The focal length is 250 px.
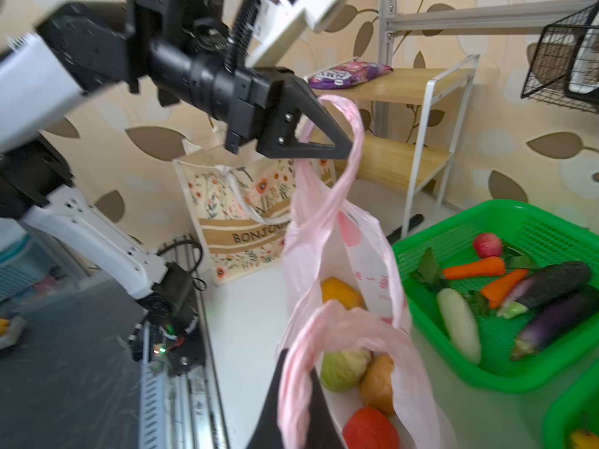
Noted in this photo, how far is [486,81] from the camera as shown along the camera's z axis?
22.05 inches

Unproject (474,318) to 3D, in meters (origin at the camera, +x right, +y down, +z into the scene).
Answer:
(0.294, 0.148, 0.435)

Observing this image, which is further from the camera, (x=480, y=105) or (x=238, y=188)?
(x=480, y=105)

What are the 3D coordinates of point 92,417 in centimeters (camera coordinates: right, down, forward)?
(-36.1, 31.4, 43.8)

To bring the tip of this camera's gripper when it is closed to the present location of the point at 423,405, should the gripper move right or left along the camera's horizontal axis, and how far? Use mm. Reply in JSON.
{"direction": "right", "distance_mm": 60}

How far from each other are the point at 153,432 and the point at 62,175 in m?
0.421

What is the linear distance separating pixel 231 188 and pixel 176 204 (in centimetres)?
36.1

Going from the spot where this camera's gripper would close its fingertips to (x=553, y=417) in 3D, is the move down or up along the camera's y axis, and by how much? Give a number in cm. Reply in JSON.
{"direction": "down", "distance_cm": 15.1}

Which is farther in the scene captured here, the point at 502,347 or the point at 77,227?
the point at 502,347

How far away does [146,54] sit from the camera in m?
0.225

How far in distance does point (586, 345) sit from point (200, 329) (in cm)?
62.0

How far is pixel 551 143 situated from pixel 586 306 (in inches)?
11.31

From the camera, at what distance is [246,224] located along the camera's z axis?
0.535 meters

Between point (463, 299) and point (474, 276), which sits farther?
point (474, 276)

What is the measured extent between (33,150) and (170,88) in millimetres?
247

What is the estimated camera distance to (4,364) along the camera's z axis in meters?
0.535

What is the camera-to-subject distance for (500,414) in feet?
1.222

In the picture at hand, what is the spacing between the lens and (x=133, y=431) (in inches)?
2.43

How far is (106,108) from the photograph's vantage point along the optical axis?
552 mm

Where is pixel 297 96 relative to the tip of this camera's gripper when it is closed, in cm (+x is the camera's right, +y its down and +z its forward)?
(0.1, -15.1, 11.7)

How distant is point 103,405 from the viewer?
1.480 feet

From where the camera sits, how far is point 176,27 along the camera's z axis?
8.34 inches

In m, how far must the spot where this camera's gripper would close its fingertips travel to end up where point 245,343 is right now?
0.458

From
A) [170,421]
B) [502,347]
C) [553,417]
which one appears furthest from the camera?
[502,347]

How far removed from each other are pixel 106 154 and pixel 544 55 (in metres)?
0.838

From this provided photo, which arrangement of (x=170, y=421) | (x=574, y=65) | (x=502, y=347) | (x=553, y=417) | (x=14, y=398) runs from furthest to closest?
(x=14, y=398), (x=502, y=347), (x=574, y=65), (x=553, y=417), (x=170, y=421)

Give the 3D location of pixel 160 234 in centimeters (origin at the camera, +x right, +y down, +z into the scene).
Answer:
(-41.9, 2.7, 74.8)
